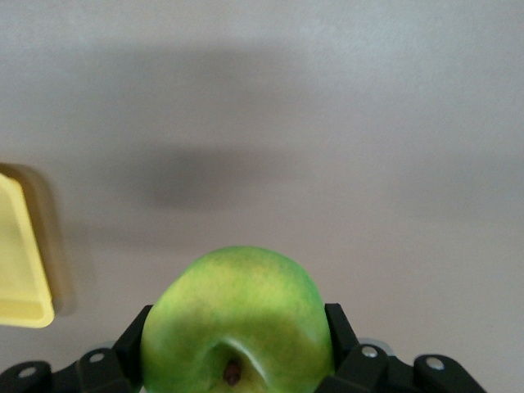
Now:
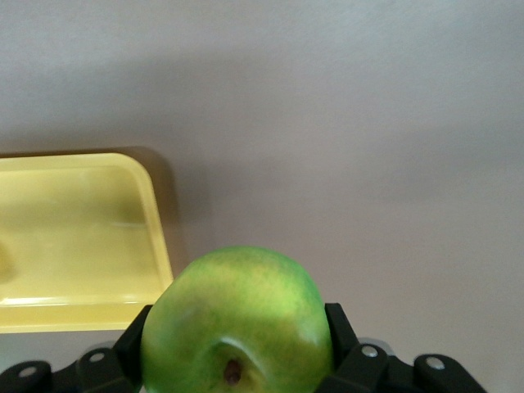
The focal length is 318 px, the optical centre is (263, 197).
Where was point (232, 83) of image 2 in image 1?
[100, 124]
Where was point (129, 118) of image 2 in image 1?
[12, 140]
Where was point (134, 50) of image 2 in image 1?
[14, 84]
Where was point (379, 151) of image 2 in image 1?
[230, 198]
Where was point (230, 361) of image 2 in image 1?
moved
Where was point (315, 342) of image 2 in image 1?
moved
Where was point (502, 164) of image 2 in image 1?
[340, 225]
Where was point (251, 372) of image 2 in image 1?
moved
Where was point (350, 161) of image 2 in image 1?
[204, 204]
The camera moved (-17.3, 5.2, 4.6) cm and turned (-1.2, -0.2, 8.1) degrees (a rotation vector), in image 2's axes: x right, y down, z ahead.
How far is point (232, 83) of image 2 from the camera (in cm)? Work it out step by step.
Match in image 1: (100, 124)
Lens distortion: small
Without the rotation = (100, 124) rotated by (1.2, 0.2, -8.1) degrees = (92, 141)
Disparity in x = 92 - 232 = -140 px
Pixels from centre = 92 - 263 = -171 px
Depth = (focal length × move right - pixels from centre × move ahead) / disparity = (318 × (-17.3) - (-171) × 4.6) / (-140) = (-5501.4 - (-786.6)) / (-140) = -4714.8 / (-140) = 33.7 cm
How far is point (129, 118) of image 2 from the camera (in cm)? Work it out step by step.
Match in image 1: (12, 140)
Lens distortion: small
Without the rotation = (12, 140) rotated by (1.2, 0.2, -8.1) degrees = (7, 169)
Disparity in x = 7 - 129 = -122 px
Pixels from centre = 7 - 263 = -256 px
Depth = (focal length × move right - pixels from centre × move ahead) / disparity = (318 × (-17.3) - (-256) × 4.6) / (-122) = (-5501.4 - (-1177.6)) / (-122) = -4323.8 / (-122) = 35.4 cm
